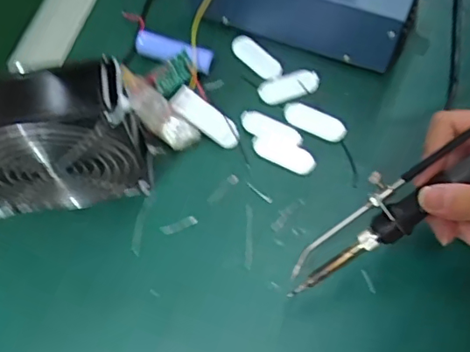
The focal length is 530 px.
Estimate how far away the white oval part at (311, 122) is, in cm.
44.0
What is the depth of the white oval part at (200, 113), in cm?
43.2
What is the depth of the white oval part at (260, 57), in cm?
46.2
